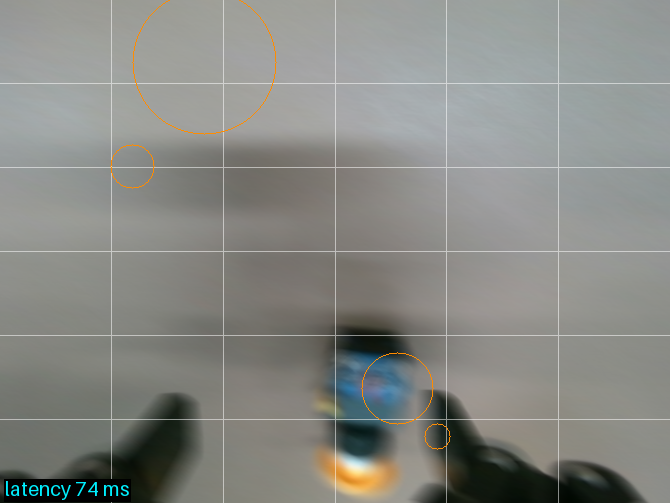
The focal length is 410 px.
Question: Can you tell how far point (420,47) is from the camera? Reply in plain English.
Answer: It's roughly 17.7 cm from the lens.

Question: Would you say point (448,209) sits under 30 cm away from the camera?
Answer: Yes

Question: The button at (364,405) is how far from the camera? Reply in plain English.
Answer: The button at (364,405) sits about 19.0 cm away.

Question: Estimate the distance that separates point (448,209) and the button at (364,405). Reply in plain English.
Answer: Around 10.1 cm.

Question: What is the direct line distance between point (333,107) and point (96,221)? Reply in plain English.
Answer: About 13.3 cm.

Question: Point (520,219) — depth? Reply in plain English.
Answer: It's 19.5 cm away.

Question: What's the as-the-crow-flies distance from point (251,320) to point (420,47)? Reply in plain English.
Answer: ~15.5 cm

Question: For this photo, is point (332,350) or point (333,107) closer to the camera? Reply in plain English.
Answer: Point (333,107), by the look of it.

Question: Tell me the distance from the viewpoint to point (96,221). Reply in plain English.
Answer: 20.5 cm, roughly.

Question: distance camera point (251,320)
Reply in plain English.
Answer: About 21.6 cm from the camera.

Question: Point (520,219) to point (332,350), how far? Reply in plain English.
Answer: Looks like 11.7 cm.

